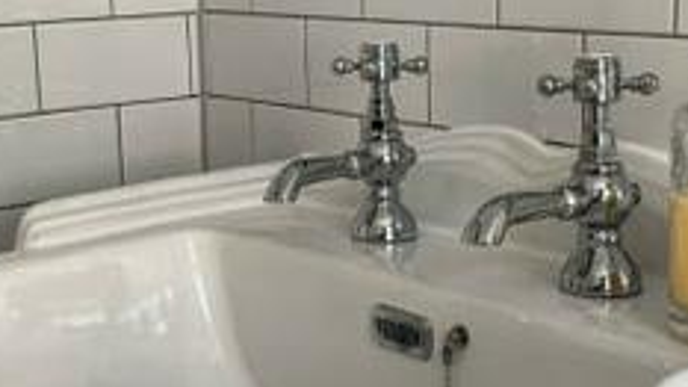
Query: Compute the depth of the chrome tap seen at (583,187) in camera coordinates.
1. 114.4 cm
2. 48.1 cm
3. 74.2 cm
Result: 1.
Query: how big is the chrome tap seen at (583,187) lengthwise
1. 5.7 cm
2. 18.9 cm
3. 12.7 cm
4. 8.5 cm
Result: 3.
